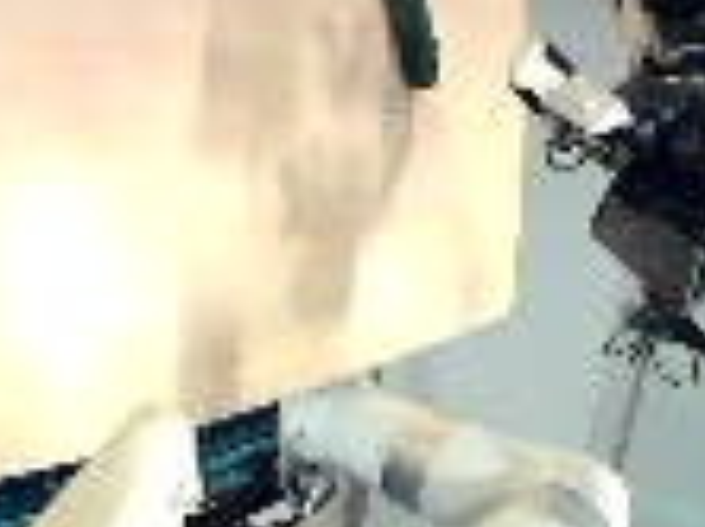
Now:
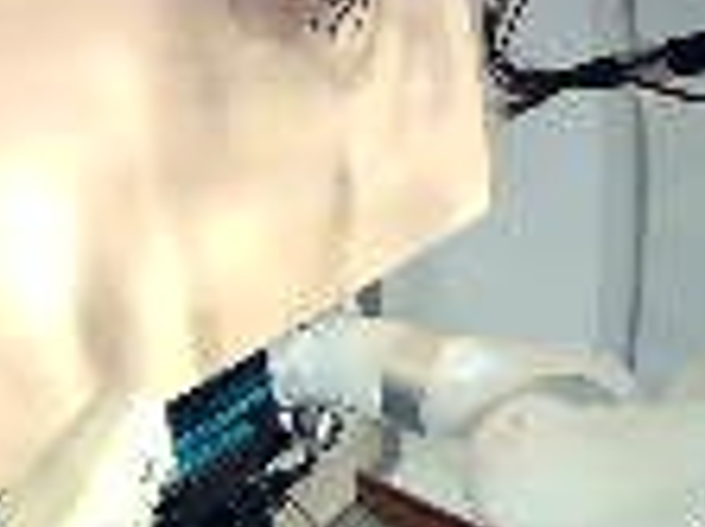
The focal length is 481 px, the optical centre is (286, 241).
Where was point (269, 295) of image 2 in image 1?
[296, 349]
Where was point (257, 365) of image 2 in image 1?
[266, 416]
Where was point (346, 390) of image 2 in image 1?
[350, 457]
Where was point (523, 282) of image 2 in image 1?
[520, 390]
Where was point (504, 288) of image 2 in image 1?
[500, 393]
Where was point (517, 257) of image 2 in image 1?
[518, 364]
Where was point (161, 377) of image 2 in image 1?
[173, 406]
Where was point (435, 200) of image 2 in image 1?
[461, 295]
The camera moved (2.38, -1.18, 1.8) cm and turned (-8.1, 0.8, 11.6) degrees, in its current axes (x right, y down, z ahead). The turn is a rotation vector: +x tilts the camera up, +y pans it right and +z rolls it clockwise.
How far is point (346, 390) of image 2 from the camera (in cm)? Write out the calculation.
Match in image 1: (350, 457)
Lens distortion: too large to triangulate
Depth by eye ≈ 42.6 cm
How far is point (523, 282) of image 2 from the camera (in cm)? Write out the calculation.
Match in image 1: (520, 390)
Lens distortion: too large to triangulate
Depth by eye ≈ 118.6 cm
